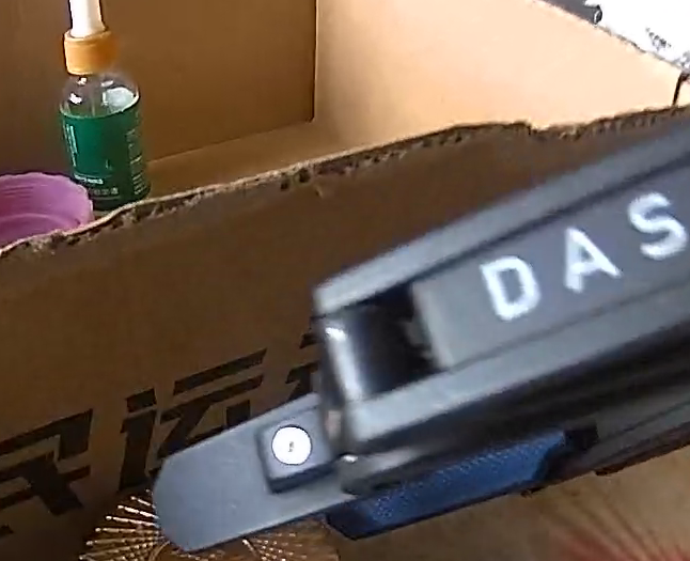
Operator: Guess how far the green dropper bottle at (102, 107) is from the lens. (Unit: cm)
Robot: 30.9 centimeters
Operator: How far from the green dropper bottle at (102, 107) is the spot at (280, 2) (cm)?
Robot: 10.7 centimeters
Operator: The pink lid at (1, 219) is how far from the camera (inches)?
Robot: 12.4 inches
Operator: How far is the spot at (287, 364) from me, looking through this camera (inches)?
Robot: 7.1 inches
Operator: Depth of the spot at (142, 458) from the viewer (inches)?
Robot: 6.9 inches
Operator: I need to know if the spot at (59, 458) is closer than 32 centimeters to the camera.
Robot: Yes
